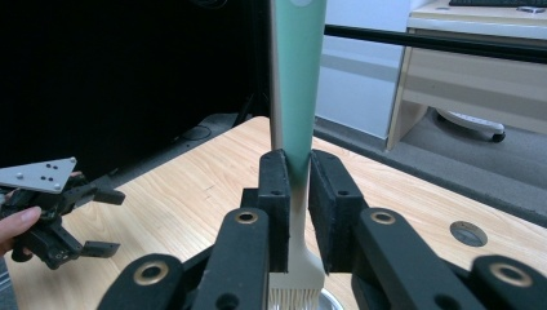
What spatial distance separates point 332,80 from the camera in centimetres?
173.6

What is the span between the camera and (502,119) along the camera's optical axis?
1.23 metres

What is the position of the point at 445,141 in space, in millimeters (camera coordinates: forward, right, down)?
(1715, 1062, -81)

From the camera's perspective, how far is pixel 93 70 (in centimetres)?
127.6

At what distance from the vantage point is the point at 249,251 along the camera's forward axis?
58 millimetres

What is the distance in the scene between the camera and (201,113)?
73.34 inches

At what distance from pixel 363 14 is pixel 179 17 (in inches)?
38.17

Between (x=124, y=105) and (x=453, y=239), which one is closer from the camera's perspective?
(x=453, y=239)

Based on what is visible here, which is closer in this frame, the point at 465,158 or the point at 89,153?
the point at 89,153

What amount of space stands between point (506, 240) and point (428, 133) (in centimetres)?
155.6

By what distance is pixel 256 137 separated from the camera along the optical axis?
0.70 meters

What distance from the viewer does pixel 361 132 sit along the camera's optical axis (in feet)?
5.75

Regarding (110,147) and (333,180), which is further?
(110,147)

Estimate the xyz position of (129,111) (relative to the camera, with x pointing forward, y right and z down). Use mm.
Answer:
(1480, -759, -227)

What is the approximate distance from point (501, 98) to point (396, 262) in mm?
1515

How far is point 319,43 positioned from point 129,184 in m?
0.59

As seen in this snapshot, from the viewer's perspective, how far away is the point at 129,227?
47.7 cm

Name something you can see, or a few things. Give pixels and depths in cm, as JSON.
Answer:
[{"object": "pastry brush", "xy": [297, 97], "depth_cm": 8.6}]
